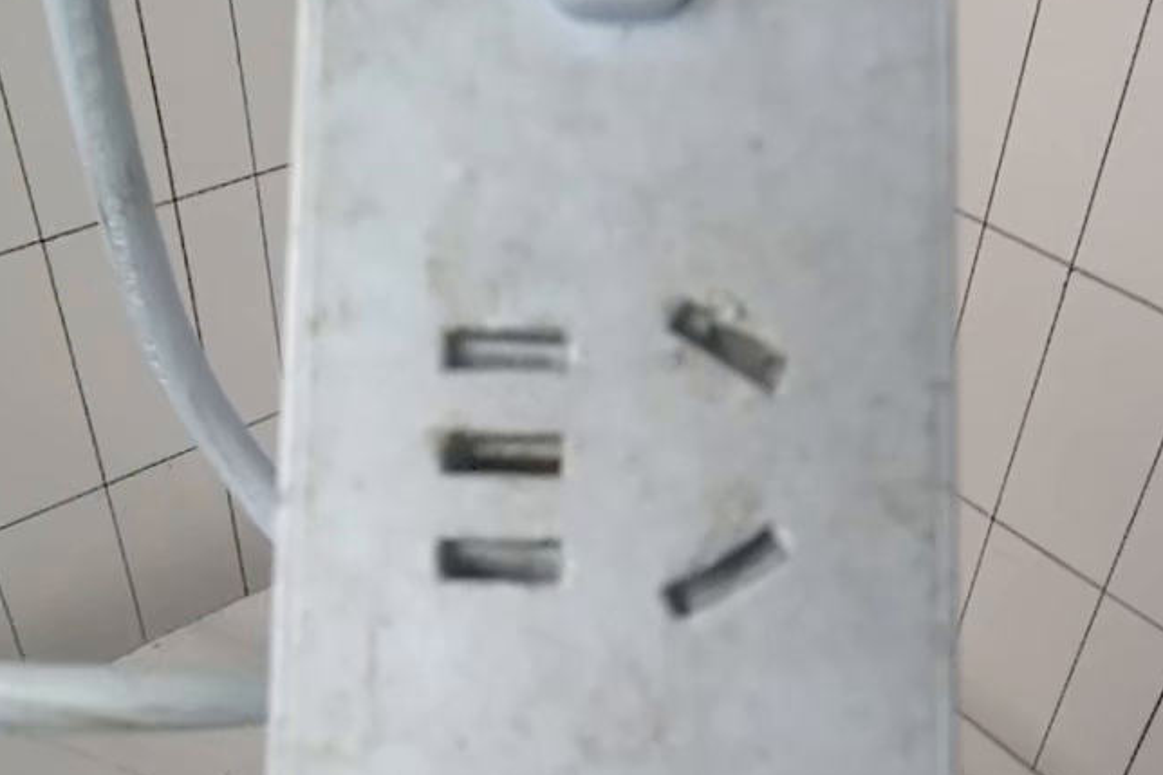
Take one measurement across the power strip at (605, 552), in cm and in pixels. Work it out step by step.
Physical size ≈ 4.2 cm
Opposite edges: (275, 552), (954, 552)
Size in pixels = 954 - 275 = 679 px
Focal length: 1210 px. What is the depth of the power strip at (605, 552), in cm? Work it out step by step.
Depth = focal length × physical size / size in pixels = 1210 × 4.2 / 679 = 7.5 cm
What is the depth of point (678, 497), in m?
0.075
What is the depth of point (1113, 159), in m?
0.605
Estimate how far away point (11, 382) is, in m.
0.723
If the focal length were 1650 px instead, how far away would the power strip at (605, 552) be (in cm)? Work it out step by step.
Depth = focal length × physical size / size in pixels = 1650 × 4.2 / 679 = 10.2 cm
